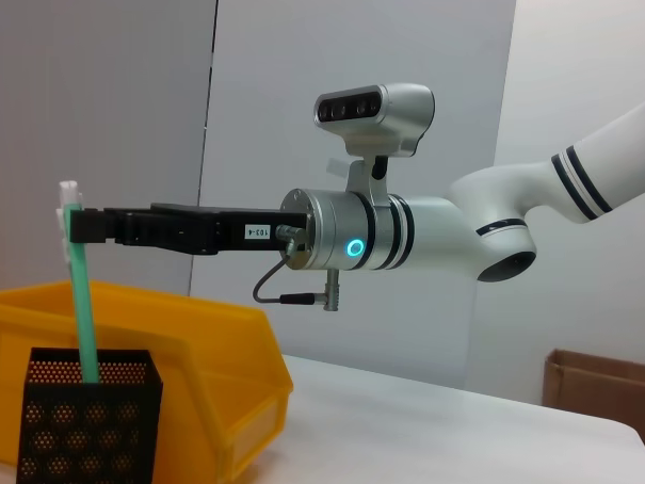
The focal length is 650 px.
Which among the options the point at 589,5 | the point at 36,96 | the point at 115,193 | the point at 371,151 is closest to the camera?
the point at 371,151

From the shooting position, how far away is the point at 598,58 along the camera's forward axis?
254.0 cm

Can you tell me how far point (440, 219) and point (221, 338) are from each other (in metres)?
0.212

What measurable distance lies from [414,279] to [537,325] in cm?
201.7

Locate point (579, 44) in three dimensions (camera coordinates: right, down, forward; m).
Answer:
(0.994, -0.767, 2.550)

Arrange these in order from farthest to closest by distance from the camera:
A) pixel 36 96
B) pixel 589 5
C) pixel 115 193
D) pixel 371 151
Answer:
pixel 589 5 > pixel 115 193 > pixel 36 96 > pixel 371 151

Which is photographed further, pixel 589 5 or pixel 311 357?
pixel 589 5

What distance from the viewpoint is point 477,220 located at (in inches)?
22.79

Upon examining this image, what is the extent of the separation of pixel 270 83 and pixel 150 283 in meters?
0.317

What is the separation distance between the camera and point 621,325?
2.661 metres

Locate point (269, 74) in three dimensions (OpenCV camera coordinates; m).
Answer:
(-0.074, -0.233, 0.902)

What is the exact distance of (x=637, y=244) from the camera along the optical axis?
2.625 m

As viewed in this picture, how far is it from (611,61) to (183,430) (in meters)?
2.557

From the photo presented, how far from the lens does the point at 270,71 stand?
0.901 m

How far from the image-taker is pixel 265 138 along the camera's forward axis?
0.908 meters

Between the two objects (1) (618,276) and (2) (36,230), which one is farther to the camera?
(1) (618,276)

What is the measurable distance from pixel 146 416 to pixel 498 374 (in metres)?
2.563

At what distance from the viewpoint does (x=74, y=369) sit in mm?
415

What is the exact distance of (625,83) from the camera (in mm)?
2531

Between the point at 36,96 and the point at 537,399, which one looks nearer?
the point at 36,96

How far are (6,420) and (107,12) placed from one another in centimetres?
43.3

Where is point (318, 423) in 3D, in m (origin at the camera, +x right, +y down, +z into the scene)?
(-0.004, 0.180, 0.641)

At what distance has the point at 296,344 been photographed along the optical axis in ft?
2.992
